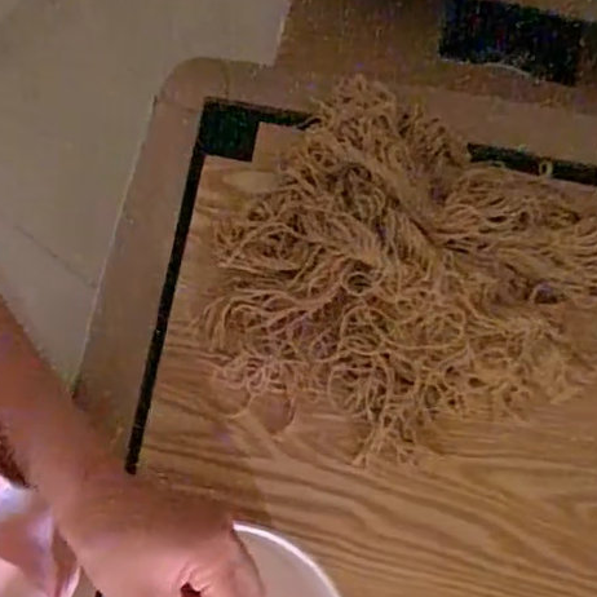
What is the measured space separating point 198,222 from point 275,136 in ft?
0.354

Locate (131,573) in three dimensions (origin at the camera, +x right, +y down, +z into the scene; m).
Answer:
(-0.084, 0.138, 0.376)

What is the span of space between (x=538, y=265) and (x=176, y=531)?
1.266ft

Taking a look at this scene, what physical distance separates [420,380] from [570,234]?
0.591ft

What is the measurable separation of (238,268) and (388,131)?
173 mm

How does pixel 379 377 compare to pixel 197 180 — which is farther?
pixel 197 180

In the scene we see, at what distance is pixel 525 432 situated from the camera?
62.7 centimetres

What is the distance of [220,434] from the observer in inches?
24.18

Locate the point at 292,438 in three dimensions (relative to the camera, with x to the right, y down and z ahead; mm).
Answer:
(-5, 114, 615)

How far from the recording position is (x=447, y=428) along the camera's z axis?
617 millimetres

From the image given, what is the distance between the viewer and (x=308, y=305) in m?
0.612

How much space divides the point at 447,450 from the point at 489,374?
0.232 ft

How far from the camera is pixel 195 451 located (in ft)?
2.003

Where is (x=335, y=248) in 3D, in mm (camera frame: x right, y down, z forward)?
(29, -40, 602)

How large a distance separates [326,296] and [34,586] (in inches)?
11.87

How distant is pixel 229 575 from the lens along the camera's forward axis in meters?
0.381

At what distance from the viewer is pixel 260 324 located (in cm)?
62.1

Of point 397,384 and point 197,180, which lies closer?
point 397,384

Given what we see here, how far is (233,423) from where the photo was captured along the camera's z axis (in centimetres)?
61.5

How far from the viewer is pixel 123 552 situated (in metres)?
0.375
